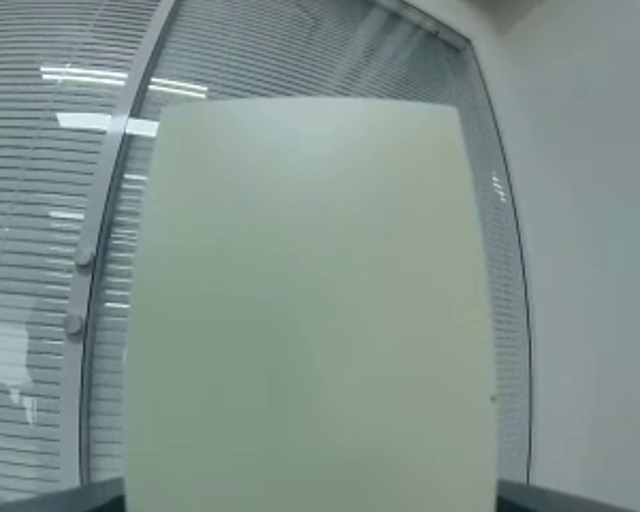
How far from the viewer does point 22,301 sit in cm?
39.6

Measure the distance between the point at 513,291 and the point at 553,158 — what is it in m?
0.55

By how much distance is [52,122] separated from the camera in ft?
1.63

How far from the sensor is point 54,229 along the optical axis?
1.474ft

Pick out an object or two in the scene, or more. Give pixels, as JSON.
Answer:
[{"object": "slab", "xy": [312, 402]}]

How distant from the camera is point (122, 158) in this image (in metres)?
0.54

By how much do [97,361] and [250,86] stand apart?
647 mm

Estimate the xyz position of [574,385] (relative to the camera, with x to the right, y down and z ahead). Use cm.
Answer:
(74.6, 34.4, 75.7)

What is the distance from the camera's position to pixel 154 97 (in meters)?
0.60

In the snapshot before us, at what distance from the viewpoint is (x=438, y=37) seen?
3.783ft

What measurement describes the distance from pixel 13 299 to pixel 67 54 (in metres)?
0.54

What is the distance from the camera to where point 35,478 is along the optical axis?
1.048 ft

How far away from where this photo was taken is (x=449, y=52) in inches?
44.99

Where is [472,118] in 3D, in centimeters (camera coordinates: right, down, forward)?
(51.4, -47.7, 103.9)

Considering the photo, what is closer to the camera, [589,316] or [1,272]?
[1,272]

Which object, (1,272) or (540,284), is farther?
(540,284)

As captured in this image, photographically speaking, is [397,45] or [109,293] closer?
[109,293]

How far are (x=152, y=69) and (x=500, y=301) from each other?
1019 mm
